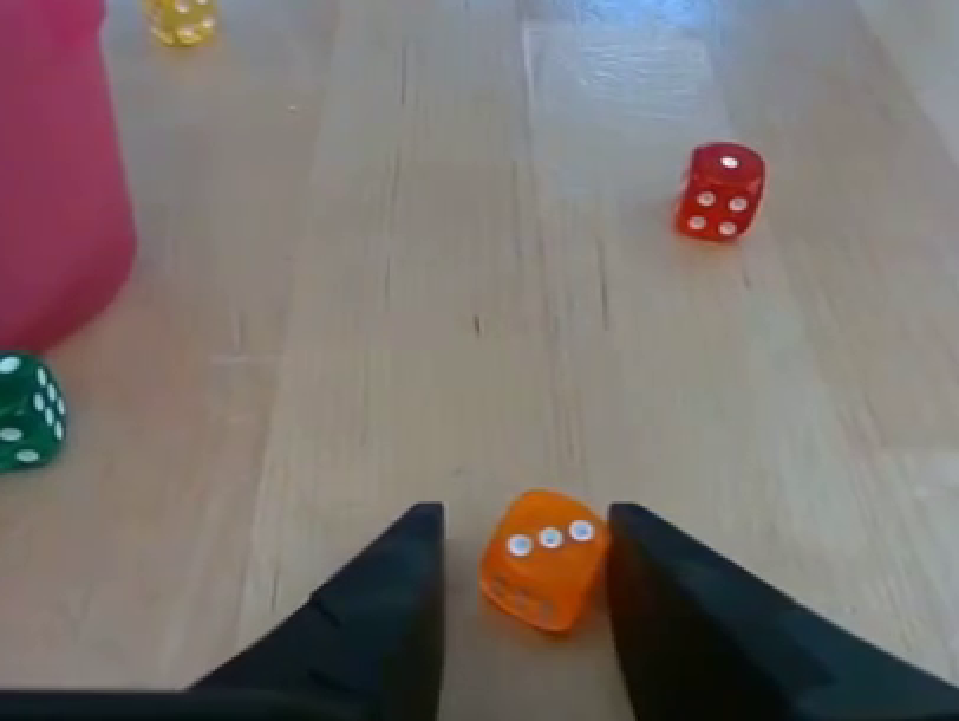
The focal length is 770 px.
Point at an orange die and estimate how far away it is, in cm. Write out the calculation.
Position in the image: (546, 551)
Edges: (517, 615), (573, 503)
Size in pixels = √((573 − 517)² + (615 − 503)²) = 125 px
Real size ≈ 1.6 cm
Depth = focal length × real size ÷ size in pixels = 770 × 1.6 ÷ 125 = 9.9 cm
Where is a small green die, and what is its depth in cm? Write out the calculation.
Position in the image: (1, 407)
Edges: (2, 353), (2, 471)
Size in pixels = 471 − 353 = 118 px
Real size ≈ 1.8 cm
Depth = focal length × real size ÷ size in pixels = 770 × 1.8 ÷ 118 = 11.7 cm
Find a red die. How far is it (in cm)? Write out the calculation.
Position in the image: (726, 180)
Edges: (709, 238), (735, 145)
Size in pixels = √((735 − 709)² + (238 − 145)²) = 97 px
Real size ≈ 1.7 cm
Depth = focal length × real size ÷ size in pixels = 770 × 1.7 ÷ 97 = 13.5 cm
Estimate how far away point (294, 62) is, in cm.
18.7
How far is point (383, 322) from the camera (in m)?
0.138
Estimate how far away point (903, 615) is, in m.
0.105
